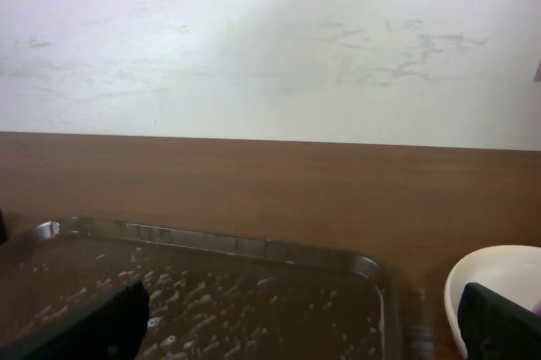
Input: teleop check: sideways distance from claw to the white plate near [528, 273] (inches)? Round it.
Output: I'd say 9 inches to the right.
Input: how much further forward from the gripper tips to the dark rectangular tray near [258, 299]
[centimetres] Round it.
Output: About 15 centimetres.
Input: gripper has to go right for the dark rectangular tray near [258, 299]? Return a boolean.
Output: false
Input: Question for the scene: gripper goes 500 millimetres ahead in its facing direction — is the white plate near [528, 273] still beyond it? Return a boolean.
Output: false
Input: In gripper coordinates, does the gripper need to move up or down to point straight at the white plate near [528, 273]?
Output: Go down.
